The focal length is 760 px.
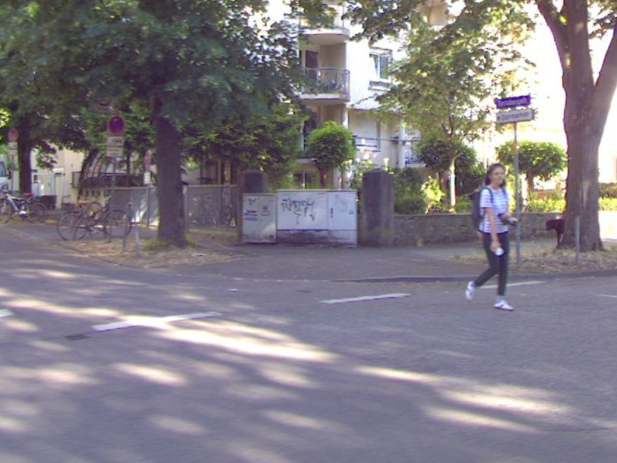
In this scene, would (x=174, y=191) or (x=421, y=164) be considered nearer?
(x=174, y=191)

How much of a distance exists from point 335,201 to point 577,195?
506 cm

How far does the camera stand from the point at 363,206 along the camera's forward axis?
655 inches

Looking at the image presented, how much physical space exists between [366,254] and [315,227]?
9.22ft

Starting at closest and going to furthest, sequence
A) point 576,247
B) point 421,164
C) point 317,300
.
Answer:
1. point 317,300
2. point 576,247
3. point 421,164

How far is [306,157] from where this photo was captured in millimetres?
33352

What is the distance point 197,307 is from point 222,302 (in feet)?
1.47

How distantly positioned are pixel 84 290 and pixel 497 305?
516cm

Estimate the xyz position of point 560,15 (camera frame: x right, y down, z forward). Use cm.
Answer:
(567, -468, 1706)

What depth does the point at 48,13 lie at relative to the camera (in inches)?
552

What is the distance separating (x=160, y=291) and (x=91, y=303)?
1091 mm

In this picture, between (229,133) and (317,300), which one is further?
(229,133)

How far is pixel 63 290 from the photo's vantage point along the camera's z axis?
9875 mm

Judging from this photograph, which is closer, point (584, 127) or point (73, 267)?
point (73, 267)

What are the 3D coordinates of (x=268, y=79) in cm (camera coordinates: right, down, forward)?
(-76, -279, 1439)

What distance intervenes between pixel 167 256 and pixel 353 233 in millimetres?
4178

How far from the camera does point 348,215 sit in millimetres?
16303

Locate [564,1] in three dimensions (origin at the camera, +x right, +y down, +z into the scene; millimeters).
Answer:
(5282, -4553, 15575)

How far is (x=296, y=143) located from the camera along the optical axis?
28.0 meters

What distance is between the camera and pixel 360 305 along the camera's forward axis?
8.88 meters

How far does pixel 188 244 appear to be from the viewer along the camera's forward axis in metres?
15.2

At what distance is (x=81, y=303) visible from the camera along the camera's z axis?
896 cm

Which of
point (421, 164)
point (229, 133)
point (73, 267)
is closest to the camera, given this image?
point (73, 267)
